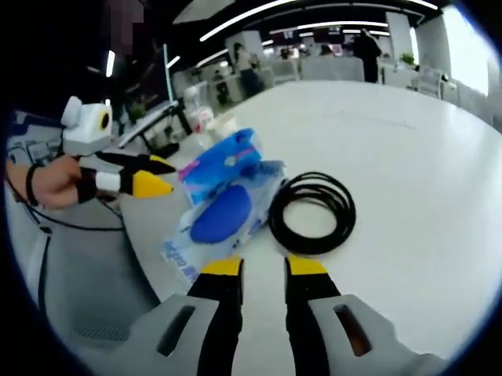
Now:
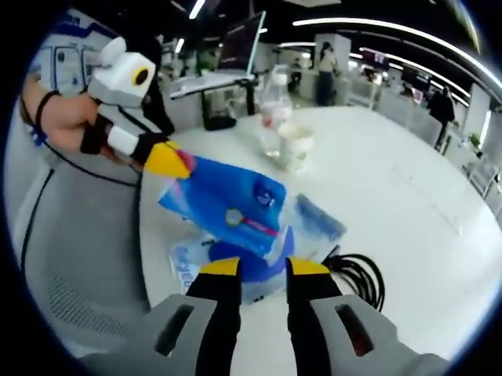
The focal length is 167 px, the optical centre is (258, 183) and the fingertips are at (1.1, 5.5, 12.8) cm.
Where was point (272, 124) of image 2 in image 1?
[201, 127]
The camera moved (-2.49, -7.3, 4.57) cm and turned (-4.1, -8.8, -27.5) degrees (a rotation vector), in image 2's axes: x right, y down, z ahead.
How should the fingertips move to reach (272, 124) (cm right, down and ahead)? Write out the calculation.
In image 1: (201, 127)
Lens distortion: too large to triangulate
Estimated depth ~ 30.5 cm
Right of the camera ~ 2.6 cm
Down from the camera ~ -11.3 cm
From the fingertips = (right, down, depth) - fingertips = (2.6, -11.3, 30.5) - (1.1, 5.5, 12.8) = (1.5, -16.8, 17.7) cm
Between the fingers? no
